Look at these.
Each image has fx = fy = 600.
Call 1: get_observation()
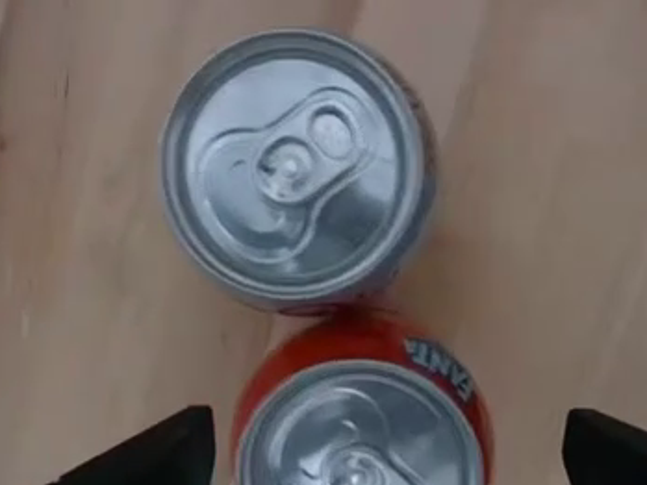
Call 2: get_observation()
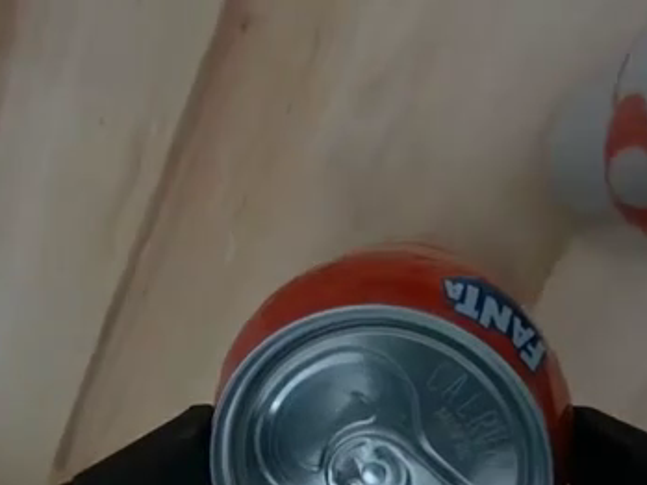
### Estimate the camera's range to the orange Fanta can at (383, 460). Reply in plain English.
Relative to the camera, the orange Fanta can at (383, 460) sits at a depth of 3.7 in.

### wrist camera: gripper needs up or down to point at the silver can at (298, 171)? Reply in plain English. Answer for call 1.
For the jaws to point directly at the silver can at (298, 171), the camera frame direction is up.

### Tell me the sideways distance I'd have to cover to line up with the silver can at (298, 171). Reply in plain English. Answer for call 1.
The horizontal offset in the image from the tool tip to the silver can at (298, 171) is 0.7 in left.

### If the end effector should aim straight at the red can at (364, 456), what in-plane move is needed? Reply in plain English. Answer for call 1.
Lining up the fingers on the red can at (364, 456) means moving them 0.2 in left and 0.6 in down.

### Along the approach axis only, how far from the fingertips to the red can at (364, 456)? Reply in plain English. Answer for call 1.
The along-axis distance from the fingertips to the red can at (364, 456) works out to 0.7 in.

